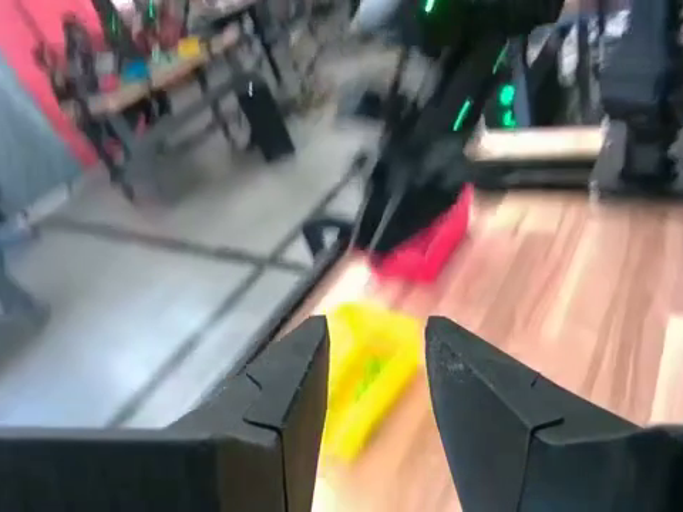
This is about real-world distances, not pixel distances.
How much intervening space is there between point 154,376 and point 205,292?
1.771 ft

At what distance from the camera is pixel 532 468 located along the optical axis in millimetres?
60

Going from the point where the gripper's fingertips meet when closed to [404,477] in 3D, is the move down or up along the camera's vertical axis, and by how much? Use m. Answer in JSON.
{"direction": "down", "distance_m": 0.175}

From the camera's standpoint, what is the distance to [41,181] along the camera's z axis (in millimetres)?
4326

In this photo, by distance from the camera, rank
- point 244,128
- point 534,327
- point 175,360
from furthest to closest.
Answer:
1. point 244,128
2. point 175,360
3. point 534,327

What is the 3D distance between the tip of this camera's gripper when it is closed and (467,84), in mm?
292

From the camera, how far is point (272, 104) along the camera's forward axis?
3330 mm

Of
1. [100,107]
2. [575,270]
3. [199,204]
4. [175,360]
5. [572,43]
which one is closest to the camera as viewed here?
[575,270]

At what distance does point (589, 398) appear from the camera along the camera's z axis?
1.323ft

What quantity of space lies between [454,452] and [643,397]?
39.1 centimetres

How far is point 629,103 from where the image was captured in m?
0.513

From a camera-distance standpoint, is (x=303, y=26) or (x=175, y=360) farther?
(x=303, y=26)

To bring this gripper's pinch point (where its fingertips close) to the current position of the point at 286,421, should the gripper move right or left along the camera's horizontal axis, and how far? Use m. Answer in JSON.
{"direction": "left", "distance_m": 0.017}

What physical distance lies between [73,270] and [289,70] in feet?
10.470

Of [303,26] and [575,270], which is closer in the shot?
[575,270]

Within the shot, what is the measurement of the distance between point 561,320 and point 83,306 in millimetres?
2894

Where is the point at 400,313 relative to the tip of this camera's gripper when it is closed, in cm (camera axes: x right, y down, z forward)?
(6.2, 5.1, 45.6)

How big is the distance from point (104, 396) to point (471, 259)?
77.67 inches

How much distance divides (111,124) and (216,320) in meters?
1.861

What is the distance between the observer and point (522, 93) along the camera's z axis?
1.975 metres

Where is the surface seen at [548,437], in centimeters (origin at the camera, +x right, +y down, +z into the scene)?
(2.6, 2.3, 5.7)

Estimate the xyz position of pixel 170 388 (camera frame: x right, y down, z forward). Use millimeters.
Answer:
(-718, 557, 1917)

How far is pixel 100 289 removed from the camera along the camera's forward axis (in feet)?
9.308

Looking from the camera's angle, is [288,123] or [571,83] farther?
[288,123]

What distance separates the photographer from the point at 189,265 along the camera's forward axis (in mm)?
2707

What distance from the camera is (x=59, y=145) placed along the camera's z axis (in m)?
4.377

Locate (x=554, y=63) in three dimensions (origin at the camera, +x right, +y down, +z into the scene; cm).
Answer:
(99.8, -90.4, 215.6)
